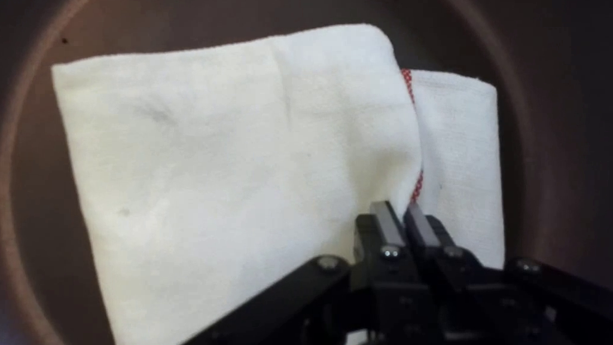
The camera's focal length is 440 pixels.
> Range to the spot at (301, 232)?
6.9 inches
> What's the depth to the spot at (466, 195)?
7.2 inches
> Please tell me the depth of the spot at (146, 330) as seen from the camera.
6.6 inches
